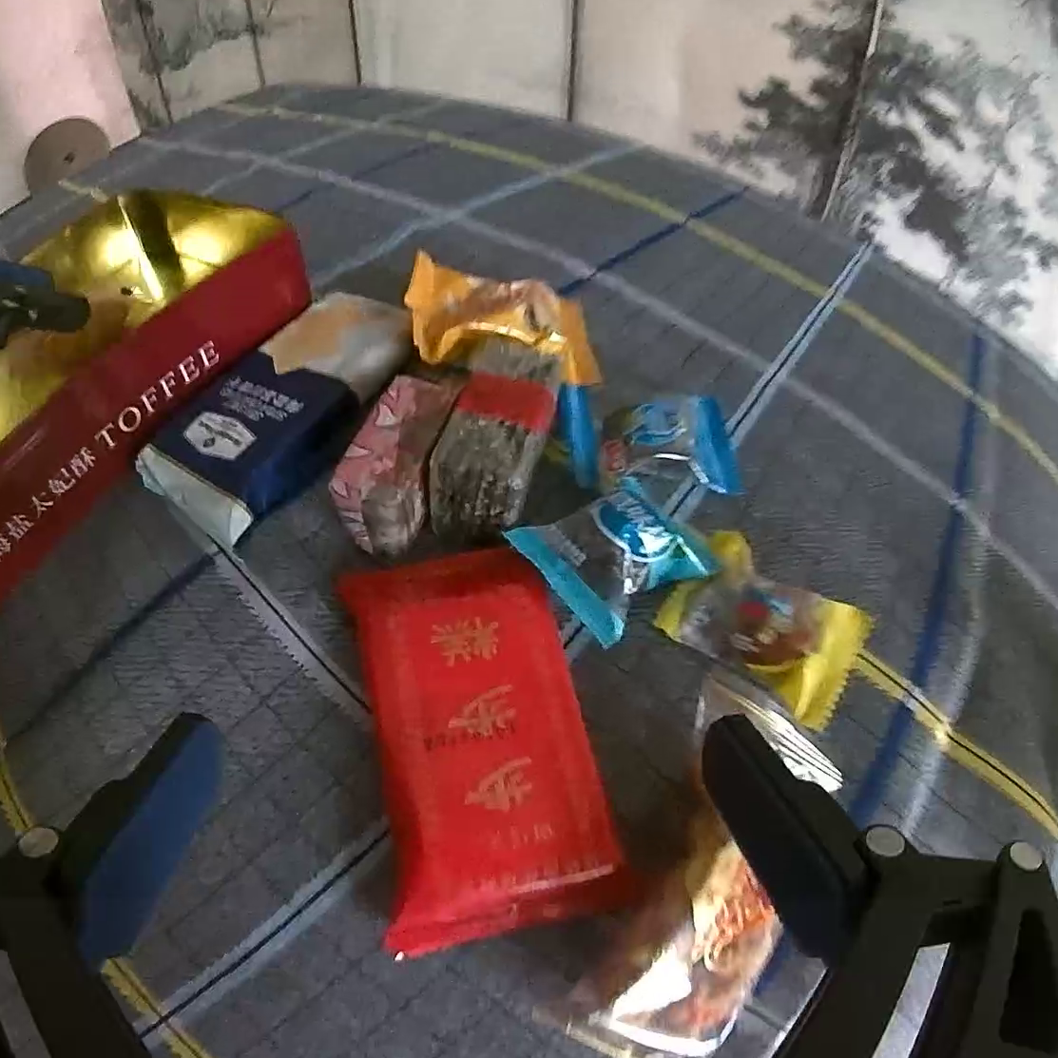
**If the red packet at x=491, y=743 is pushed straight away from the yellow candy at x=777, y=629, which way does the red packet at x=491, y=743 slide in the image, right or left?**
Left.

**Suppose a coordinate system puts the red packet at x=491, y=743 at a lower x than the navy-and-white packet at x=244, y=439. Toward which image side, left or right, does x increase?**
Left.

**On which side should I place a label so it stays clear of the navy-and-white packet at x=244, y=439, right or left?**
Right.

**Compared with panning left, does panning the camera right carry less or more chance of the yellow candy at x=777, y=629 blocking the middle of the view?**
More.

**Scanning this photo from top to bottom, which do you reach first, the yellow candy at x=777, y=629 or the navy-and-white packet at x=244, y=439?**
The navy-and-white packet.

**If you spun the picture half a turn, which of the yellow candy at x=777, y=629 or the navy-and-white packet at x=244, y=439 would sit lower in the frame?**
The navy-and-white packet.

